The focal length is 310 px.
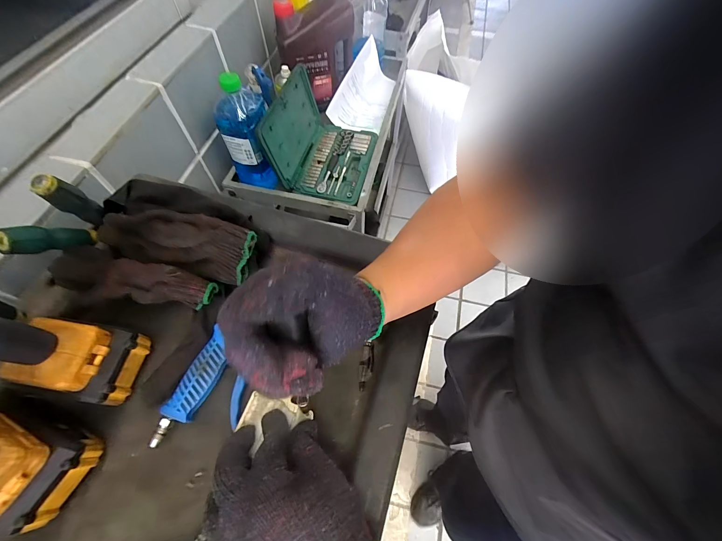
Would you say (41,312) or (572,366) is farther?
(41,312)

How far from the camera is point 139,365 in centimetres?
34.9

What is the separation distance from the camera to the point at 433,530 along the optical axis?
1026mm

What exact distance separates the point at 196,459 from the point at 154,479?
4.4 centimetres

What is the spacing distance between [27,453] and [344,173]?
0.745 meters

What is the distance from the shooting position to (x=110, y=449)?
32.9 centimetres

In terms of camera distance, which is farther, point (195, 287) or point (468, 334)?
point (468, 334)

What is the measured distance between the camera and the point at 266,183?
77.9cm

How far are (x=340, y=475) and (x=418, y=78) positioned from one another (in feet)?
4.690

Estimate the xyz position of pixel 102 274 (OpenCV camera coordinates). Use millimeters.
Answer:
(-306, 5, 366)

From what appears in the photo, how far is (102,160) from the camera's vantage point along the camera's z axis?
21.25 inches

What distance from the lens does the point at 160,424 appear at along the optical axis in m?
0.319

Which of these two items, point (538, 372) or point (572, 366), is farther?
point (538, 372)

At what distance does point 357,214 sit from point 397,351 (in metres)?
0.467

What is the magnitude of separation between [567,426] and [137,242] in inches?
19.59

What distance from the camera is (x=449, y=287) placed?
302mm

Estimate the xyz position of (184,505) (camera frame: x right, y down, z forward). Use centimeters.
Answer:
(-17.5, 23.3, 30.6)

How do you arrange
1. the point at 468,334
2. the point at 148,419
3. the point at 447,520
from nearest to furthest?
the point at 148,419 → the point at 468,334 → the point at 447,520

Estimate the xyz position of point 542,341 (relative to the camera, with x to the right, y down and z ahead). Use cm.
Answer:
(17.0, 6.7, 28.9)

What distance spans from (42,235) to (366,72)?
0.927m

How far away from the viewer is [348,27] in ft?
2.708

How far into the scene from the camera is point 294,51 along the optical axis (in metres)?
0.771

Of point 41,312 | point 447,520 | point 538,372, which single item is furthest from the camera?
point 447,520
